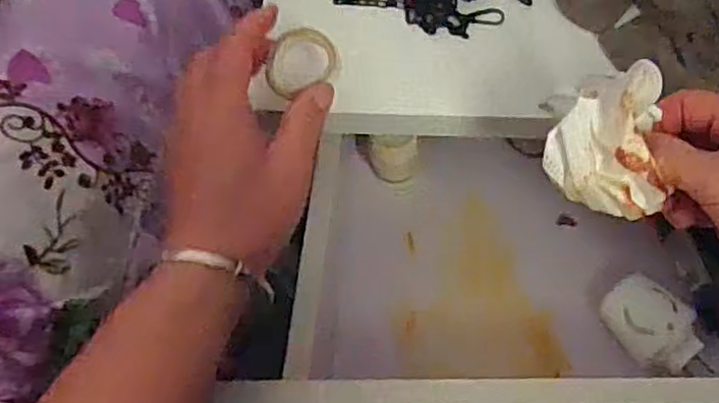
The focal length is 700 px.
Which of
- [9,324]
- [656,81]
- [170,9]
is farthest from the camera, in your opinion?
[170,9]

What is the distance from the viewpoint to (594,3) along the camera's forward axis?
45.0cm

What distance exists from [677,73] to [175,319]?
314 millimetres

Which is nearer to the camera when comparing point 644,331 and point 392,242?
point 644,331

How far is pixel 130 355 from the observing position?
32.3 cm

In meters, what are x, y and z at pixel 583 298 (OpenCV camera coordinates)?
(0.169, 0.074, 0.510)

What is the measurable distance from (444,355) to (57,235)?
0.844 ft

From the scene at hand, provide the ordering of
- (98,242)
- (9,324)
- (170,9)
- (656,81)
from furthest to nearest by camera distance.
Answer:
(170,9)
(98,242)
(9,324)
(656,81)

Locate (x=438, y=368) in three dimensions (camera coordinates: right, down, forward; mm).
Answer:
(59, 118, 507)

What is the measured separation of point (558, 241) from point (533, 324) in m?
0.068

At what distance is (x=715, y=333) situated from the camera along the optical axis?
47.3cm

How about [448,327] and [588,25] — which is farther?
[448,327]

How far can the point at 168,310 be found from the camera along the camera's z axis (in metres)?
0.332

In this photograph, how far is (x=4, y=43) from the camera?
1.361 feet

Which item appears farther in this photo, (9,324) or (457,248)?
(457,248)

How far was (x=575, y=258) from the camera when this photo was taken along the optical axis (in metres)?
0.525

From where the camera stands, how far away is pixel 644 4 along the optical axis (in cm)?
43.5

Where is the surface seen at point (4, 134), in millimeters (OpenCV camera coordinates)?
(-172, -36, 397)

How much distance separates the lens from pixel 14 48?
41.6 centimetres

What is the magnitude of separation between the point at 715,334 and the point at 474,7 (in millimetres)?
292

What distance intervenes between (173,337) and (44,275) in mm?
100

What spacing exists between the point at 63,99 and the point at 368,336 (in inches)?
9.70

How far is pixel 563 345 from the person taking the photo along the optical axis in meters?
0.498
